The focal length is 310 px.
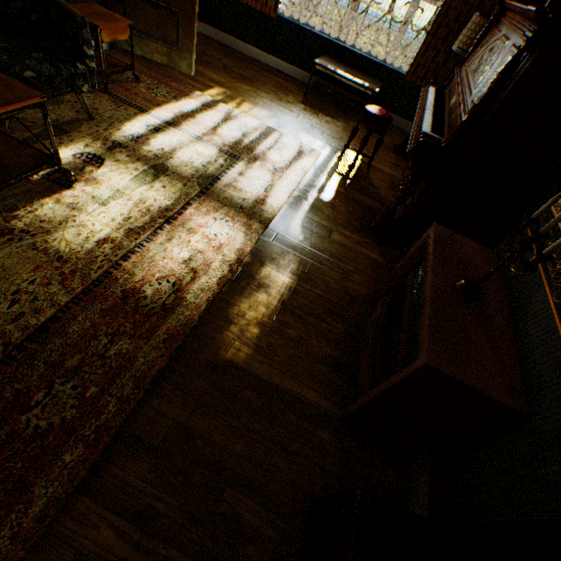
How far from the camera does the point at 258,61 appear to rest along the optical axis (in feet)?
19.4

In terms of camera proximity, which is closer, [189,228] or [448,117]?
[189,228]

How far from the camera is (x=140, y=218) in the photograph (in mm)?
2579

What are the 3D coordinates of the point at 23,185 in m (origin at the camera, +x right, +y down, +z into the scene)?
(-2.04, -0.75, 2.43)

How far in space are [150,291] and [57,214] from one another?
100 cm

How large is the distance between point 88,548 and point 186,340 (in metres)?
1.07

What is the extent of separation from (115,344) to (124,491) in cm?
78

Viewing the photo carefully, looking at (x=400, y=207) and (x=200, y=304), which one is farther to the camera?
(x=400, y=207)

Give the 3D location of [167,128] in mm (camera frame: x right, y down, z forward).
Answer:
(-1304, -1760, 3538)

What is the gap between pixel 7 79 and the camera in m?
2.05

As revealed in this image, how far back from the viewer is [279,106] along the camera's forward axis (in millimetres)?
4891

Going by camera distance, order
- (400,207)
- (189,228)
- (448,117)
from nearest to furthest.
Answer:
1. (189,228)
2. (448,117)
3. (400,207)

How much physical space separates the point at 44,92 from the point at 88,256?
1660 mm

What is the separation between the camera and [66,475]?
4.79 feet

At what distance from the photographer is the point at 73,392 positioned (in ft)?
5.49

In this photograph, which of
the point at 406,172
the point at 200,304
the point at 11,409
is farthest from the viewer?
the point at 406,172

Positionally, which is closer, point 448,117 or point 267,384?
point 267,384

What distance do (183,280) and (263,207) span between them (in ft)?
4.08

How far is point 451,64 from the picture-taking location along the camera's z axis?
4884mm

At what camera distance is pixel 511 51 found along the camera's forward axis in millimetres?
2575

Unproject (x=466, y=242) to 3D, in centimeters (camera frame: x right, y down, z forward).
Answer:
(129, -26, 212)

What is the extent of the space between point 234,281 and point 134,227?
0.93m

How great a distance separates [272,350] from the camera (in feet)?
7.26
